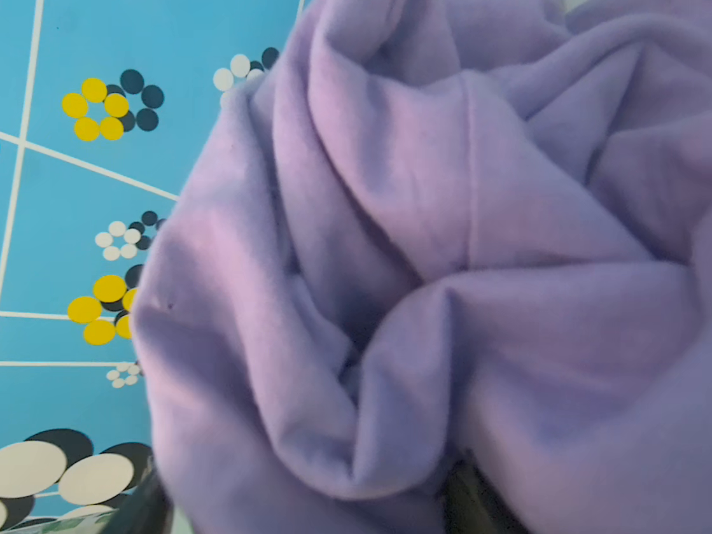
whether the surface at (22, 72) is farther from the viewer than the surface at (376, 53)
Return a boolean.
True
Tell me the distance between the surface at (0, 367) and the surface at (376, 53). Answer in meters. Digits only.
0.441
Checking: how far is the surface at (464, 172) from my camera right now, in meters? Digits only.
0.083
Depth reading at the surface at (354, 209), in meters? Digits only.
0.089
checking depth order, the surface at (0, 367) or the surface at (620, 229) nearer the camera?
surface at (620, 229)
